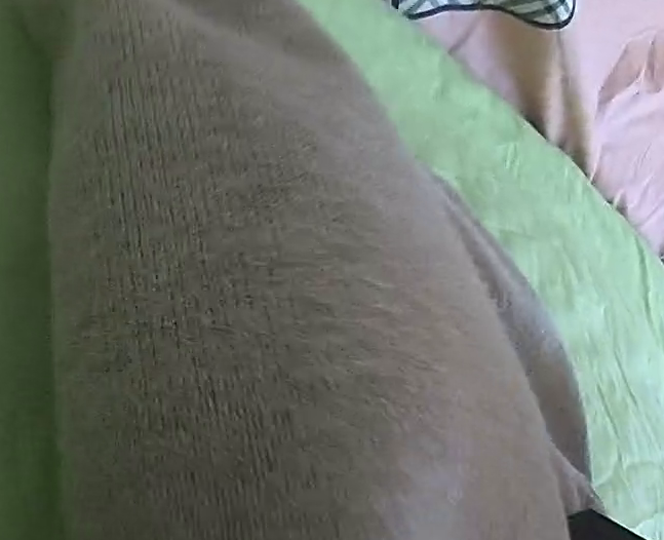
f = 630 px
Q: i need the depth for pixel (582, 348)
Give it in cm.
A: Approximately 41.3 cm
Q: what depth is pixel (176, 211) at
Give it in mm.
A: Approximately 102 mm
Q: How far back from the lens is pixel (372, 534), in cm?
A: Approximately 8.3 cm
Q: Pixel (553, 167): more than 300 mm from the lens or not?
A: Yes
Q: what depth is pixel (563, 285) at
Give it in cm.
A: Approximately 43.7 cm
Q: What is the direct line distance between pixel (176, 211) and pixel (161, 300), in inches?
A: Approximately 0.6 in
